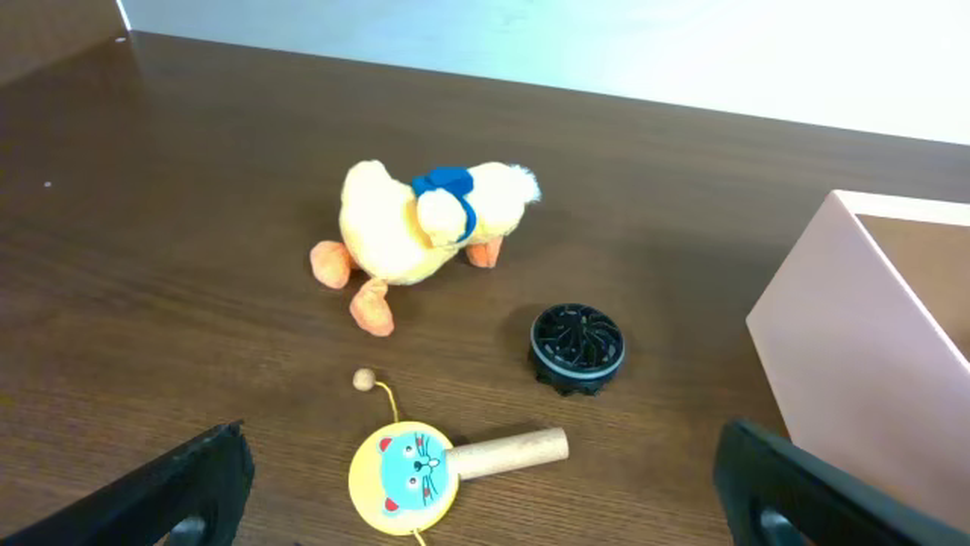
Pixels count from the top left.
The arm brings its fingertips to the yellow cat-face rattle at (405, 470) by translating the gripper 4 centimetres left, 10 centimetres down and 9 centimetres forward.
Measured along the approach axis, the fingertips are short of the yellow duck at (417, 229) by 19 centimetres.
The lateral shift required before the jaws line up with the yellow duck at (417, 229) is 4 centimetres left.
The forward offset of the black wheel at (578, 345) from the gripper's fingertips along the gripper's axis is 15 centimetres.
